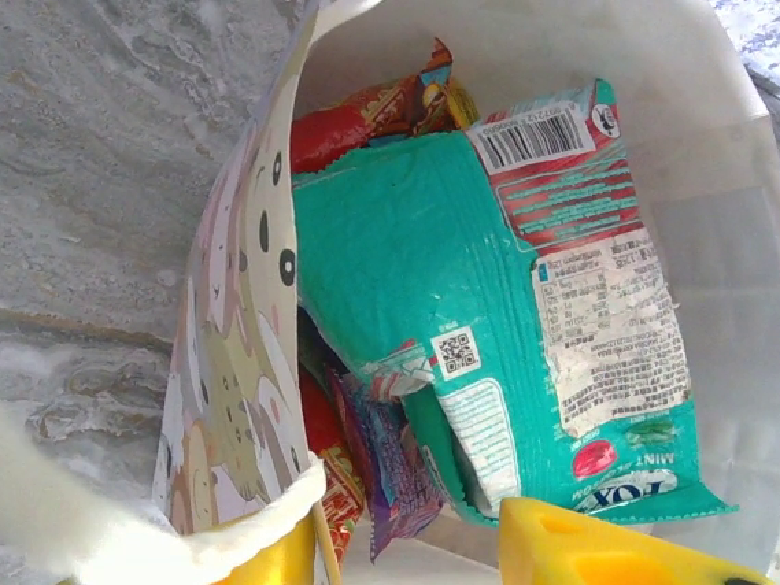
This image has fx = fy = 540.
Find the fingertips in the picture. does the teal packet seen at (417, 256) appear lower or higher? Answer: Higher
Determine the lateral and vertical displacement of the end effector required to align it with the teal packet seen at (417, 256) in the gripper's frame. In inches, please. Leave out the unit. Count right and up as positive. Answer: +0.1, +1.0
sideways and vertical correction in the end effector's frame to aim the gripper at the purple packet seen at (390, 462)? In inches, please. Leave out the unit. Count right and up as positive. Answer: -0.2, -2.2
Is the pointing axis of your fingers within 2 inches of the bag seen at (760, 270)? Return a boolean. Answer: False
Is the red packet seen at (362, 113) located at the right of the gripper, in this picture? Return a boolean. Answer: False
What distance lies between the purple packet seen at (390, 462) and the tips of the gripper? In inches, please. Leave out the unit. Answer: 3.9
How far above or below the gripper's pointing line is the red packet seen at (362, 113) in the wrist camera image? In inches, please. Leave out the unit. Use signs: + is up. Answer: +2.3
